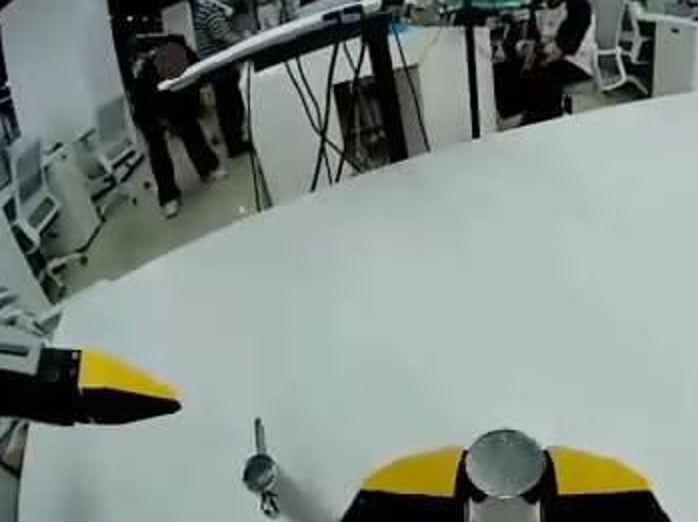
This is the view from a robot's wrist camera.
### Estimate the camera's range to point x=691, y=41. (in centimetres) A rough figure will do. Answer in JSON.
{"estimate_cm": 192}

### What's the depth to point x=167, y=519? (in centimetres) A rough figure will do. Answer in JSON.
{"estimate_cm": 18}

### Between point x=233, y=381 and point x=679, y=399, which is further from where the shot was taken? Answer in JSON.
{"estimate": "point x=233, y=381"}

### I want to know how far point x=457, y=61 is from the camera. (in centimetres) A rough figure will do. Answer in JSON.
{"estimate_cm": 173}

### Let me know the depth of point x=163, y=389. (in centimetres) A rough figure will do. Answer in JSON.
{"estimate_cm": 17}

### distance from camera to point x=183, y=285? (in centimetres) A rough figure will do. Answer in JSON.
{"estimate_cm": 36}

